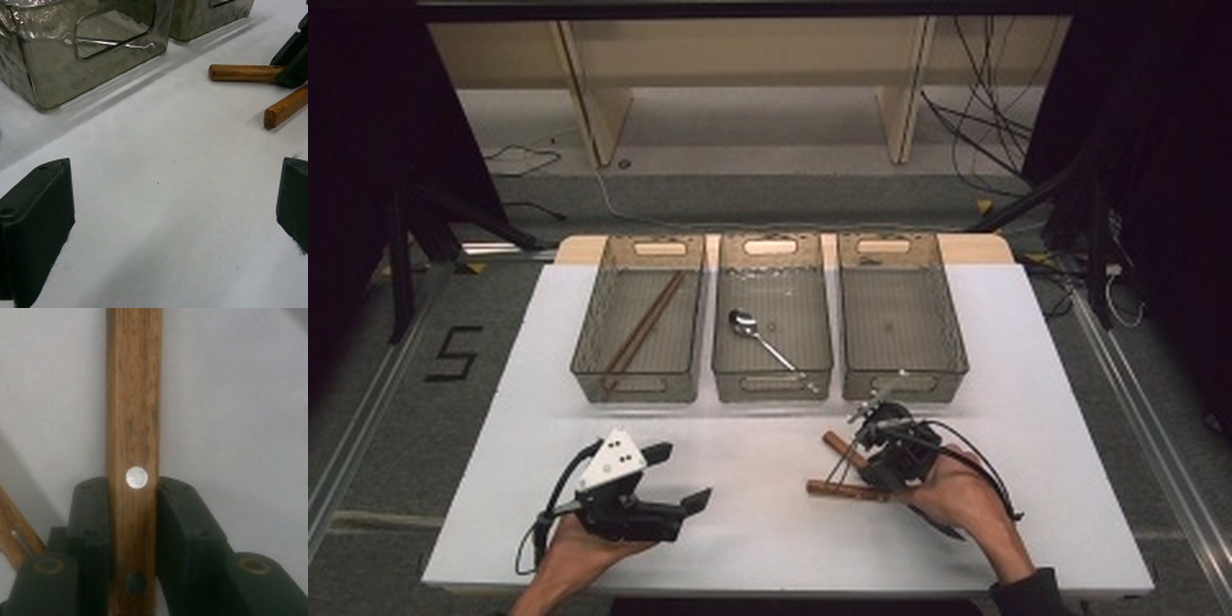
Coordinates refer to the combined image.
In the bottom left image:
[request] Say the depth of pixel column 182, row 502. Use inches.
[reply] ~3.2 inches
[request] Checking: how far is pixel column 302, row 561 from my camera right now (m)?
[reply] ~0.118 metres
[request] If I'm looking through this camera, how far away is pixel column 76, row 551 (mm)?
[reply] ~68 millimetres
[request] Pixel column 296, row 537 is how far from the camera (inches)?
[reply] ~4.6 inches
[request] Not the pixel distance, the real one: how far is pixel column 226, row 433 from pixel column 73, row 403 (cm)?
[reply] ~4.8 centimetres
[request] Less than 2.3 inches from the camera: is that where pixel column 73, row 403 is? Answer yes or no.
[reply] no
